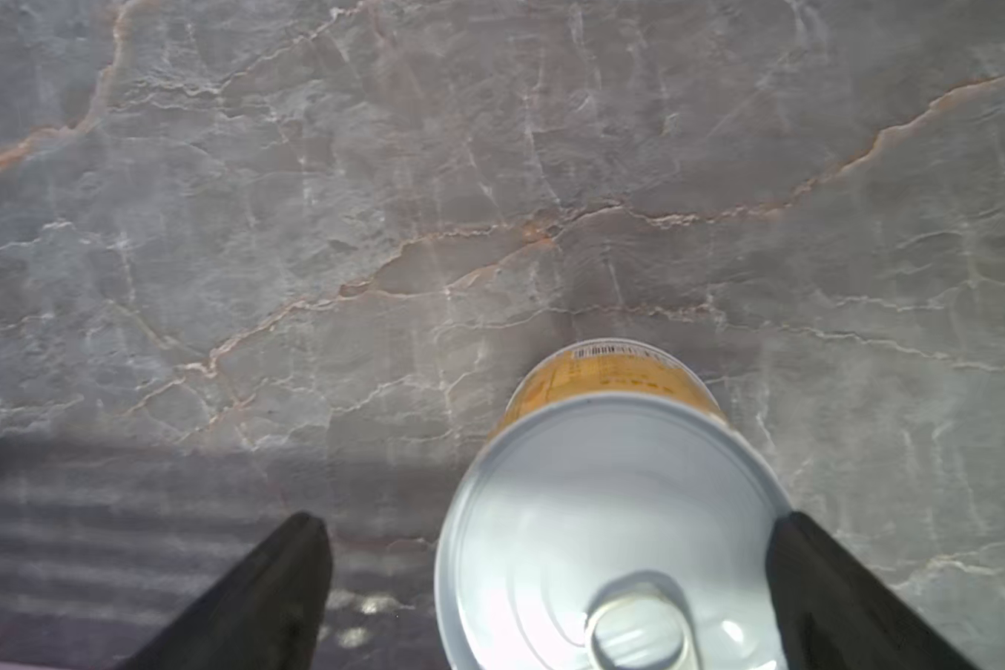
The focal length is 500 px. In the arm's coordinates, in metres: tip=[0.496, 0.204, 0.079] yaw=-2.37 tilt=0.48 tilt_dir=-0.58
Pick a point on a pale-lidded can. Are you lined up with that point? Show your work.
Pale-lidded can: at (616, 507)
Going straight down, the gripper lands at: (545, 547)
Gap right in the image ≈ 0.013 m
Gap up in the image ≈ 0.008 m
Image right, in the arm's axes = (cos(yaw), sin(yaw)) = (cos(-2.37), sin(-2.37)) = (-0.717, -0.697)
Image up, in the arm's axes = (-sin(yaw), cos(yaw)) = (0.697, -0.717)
Move = gap right · image right + gap up · image up = 0.013 · (-0.717, -0.697) + 0.008 · (0.697, -0.717) = (-0.004, -0.015) m
Target = tip + move = (0.496, 0.204) + (-0.004, -0.015) = (0.492, 0.189) m
Length of the move = √((-0.004)² + (-0.015)²) = 0.016 m
Lined up (within 0.02 m)? 0.016 < 0.02, so yes
